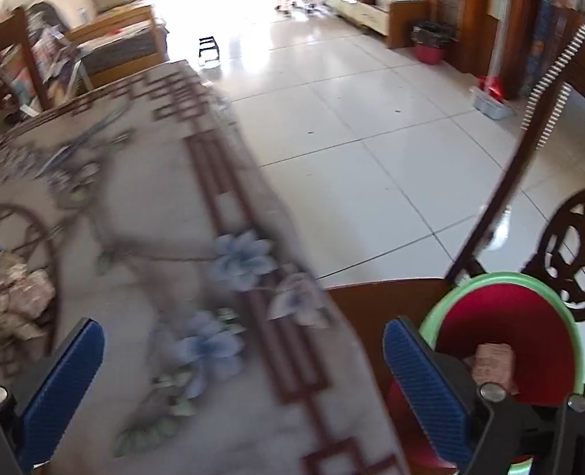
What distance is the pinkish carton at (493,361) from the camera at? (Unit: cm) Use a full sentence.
The camera sees the pinkish carton at (493,361) at a depth of 42 centimetres.
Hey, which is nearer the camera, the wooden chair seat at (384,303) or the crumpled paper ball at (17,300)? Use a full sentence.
In the comparison between the wooden chair seat at (384,303) and the crumpled paper ball at (17,300), the closer to the camera is the crumpled paper ball.
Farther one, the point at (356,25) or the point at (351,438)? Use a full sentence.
Between the point at (351,438) and the point at (356,25), the one that lies farther from the camera is the point at (356,25).
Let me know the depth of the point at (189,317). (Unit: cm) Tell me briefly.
The depth of the point at (189,317) is 29 centimetres.
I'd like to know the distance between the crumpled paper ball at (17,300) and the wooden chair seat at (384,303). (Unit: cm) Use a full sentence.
The distance from the crumpled paper ball at (17,300) to the wooden chair seat at (384,303) is 58 centimetres.
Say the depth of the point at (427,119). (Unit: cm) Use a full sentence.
The distance between the camera and the point at (427,119) comes out to 167 centimetres.
